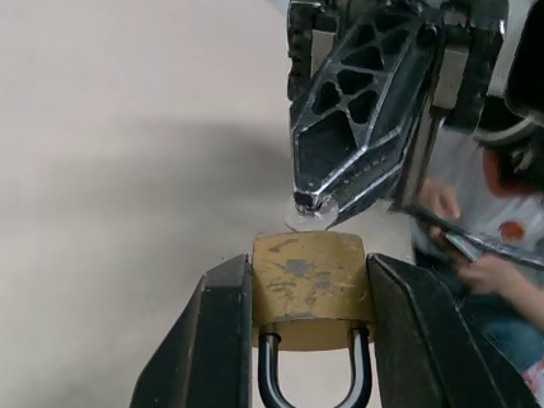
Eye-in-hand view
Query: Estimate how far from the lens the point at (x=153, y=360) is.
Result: 70 millimeters
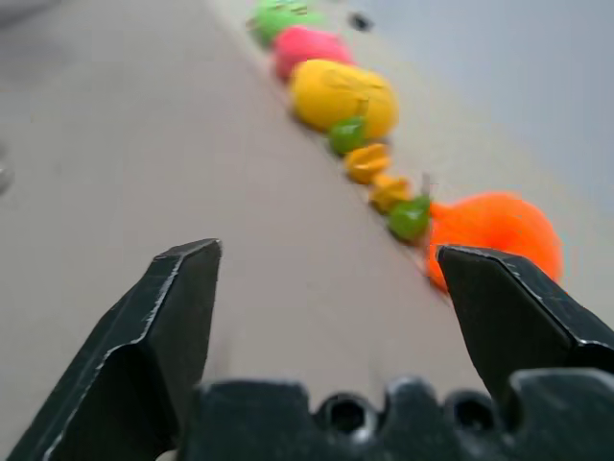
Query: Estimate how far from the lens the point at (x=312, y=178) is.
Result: 302 millimeters
